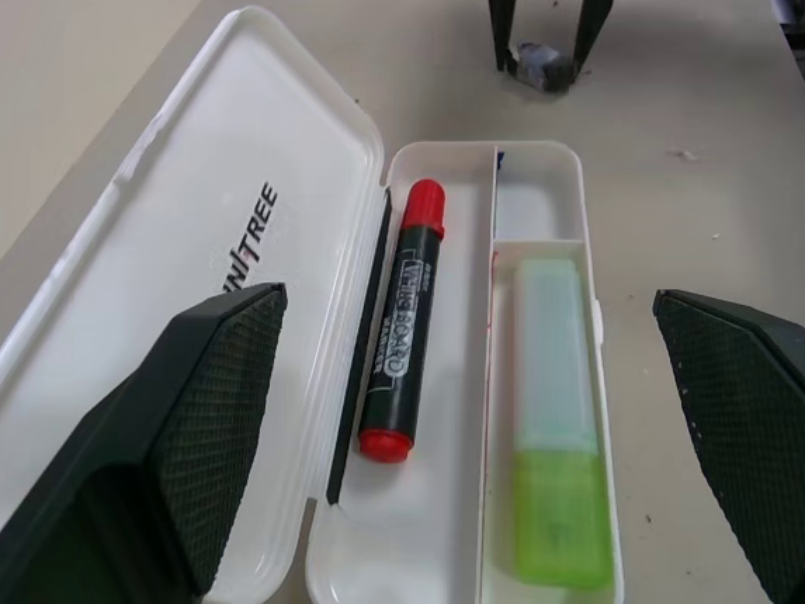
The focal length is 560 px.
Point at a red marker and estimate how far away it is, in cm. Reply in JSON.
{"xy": [388, 420], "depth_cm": 17.4}
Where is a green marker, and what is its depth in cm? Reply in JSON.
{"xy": [564, 544], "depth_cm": 14.8}
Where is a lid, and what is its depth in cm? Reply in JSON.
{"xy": [245, 186], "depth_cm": 18.7}
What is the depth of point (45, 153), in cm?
31.5
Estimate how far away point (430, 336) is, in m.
0.21
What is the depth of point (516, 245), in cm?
21.7
